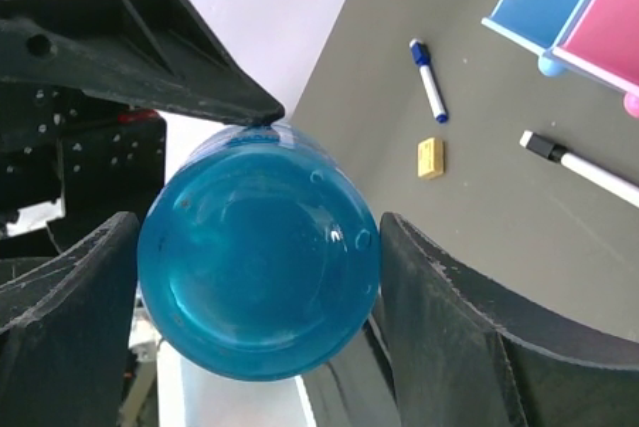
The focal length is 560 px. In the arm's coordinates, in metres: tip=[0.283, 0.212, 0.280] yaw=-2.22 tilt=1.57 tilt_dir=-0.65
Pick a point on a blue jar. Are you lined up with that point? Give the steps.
Blue jar: at (258, 243)
Going straight down, the gripper lands at: (262, 223)
Gap right in the image ~ 0.003 m
Gap up in the image ~ -0.009 m
Image right, in the arm's axes = (cos(yaw), sin(yaw)) = (cos(-2.22), sin(-2.22)) = (-0.605, -0.797)
Image up, in the arm's axes = (-sin(yaw), cos(yaw)) = (0.797, -0.605)
Move = gap right * image right + gap up * image up = 0.003 * (-0.605, -0.797) + (-0.009) * (0.797, -0.605) = (-0.009, 0.003) m
Goal = tip + move = (0.283, 0.212) + (-0.009, 0.003) = (0.274, 0.215) m
Distance to move = sqrt((-0.009)**2 + 0.003**2) = 0.009 m
Lined up (within 0.02 m)? 0.009 < 0.02, so yes
